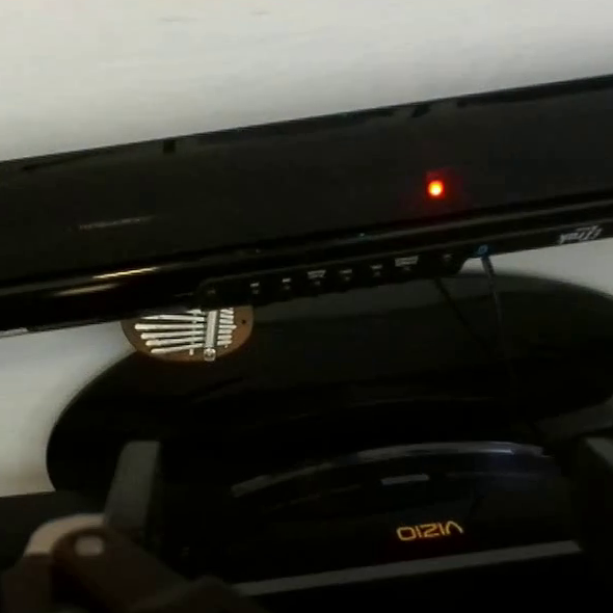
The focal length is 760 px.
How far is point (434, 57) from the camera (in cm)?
35.4
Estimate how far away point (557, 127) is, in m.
0.324
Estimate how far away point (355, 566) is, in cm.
37.9
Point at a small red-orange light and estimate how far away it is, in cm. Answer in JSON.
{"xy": [435, 187], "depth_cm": 31.6}
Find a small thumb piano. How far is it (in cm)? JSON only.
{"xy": [186, 337], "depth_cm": 39.3}
